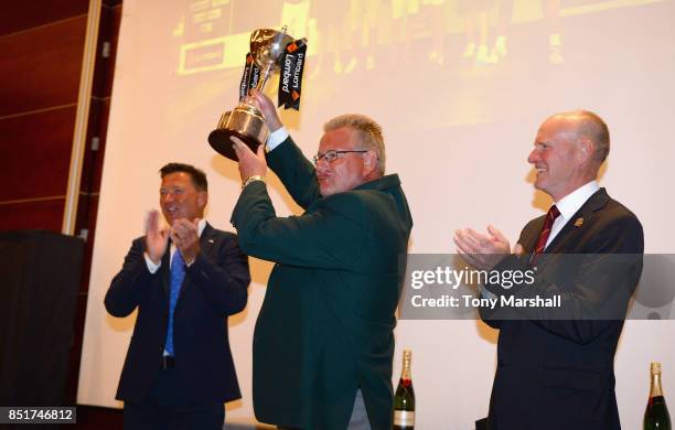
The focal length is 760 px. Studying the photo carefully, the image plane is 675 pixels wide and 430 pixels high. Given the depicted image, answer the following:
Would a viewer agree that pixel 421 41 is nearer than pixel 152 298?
No

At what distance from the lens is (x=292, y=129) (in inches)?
151

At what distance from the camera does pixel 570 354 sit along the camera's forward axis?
1.85 meters

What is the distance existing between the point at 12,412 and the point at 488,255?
2.93 meters

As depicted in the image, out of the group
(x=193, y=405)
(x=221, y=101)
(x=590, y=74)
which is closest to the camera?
(x=193, y=405)

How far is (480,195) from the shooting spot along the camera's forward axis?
3223mm

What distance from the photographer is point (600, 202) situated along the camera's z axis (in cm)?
200

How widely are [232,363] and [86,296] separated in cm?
220

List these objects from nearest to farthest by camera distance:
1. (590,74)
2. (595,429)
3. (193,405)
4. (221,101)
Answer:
(595,429) < (193,405) < (590,74) < (221,101)

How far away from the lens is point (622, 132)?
294cm

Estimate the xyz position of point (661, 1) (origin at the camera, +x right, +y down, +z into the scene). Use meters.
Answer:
(1.25, -0.82, 2.94)

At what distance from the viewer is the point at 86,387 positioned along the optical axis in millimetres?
4461

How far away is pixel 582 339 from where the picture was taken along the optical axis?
5.88ft

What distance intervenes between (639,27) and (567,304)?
5.35 ft

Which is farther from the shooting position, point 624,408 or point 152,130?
point 152,130

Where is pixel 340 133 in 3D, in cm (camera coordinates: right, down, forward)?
(1, -23, 214)

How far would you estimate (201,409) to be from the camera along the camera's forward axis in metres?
2.58

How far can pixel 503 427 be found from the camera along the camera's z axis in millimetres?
1909

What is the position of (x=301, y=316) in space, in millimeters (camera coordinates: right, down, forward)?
(-89, 252, 1878)

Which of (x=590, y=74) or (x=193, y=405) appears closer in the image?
(x=193, y=405)

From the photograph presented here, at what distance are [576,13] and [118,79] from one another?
284 cm

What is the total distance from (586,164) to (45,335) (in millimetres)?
3040

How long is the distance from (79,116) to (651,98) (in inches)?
134
